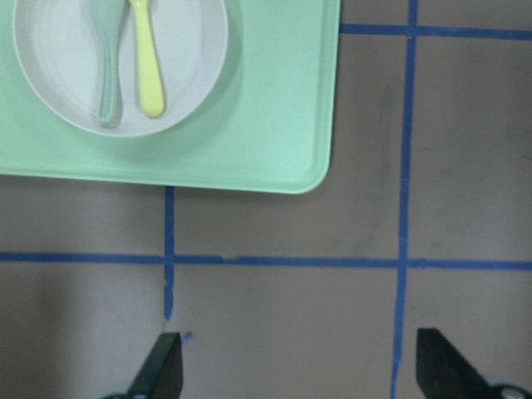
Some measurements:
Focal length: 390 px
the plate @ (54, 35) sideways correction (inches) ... 8.9 left
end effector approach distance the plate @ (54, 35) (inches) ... 9.4
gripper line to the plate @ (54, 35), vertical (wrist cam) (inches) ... 7.8 up
